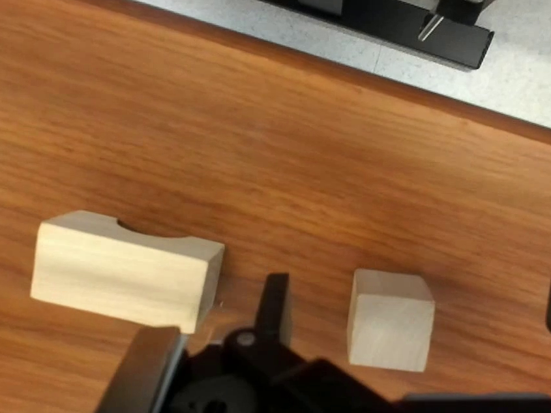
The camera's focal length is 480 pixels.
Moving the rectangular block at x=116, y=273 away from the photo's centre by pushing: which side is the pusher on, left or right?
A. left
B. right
B

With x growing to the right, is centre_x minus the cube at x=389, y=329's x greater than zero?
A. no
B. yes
A

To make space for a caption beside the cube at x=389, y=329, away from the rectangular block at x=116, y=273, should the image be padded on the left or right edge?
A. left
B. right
B

